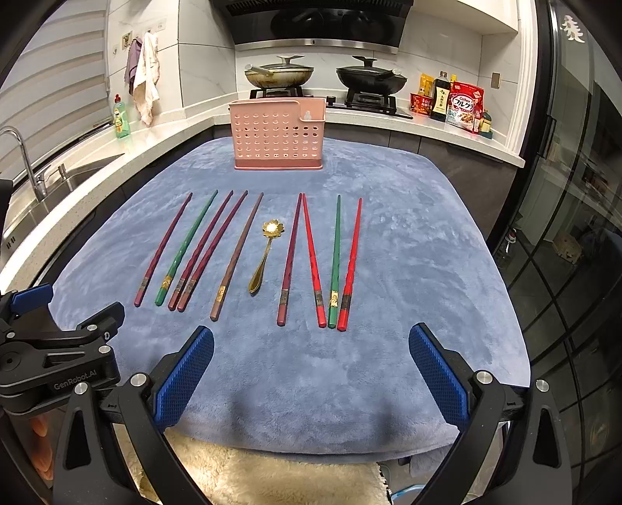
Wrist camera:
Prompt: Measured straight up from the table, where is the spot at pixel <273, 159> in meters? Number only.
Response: 0.023

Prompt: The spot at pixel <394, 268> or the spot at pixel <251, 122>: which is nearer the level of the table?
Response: spot at pixel <394, 268>

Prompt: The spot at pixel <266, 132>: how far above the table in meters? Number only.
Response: 0.080

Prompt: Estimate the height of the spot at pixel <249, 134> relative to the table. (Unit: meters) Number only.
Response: 0.075

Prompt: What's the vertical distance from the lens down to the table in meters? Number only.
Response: 0.198

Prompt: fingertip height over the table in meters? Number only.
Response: 0.081

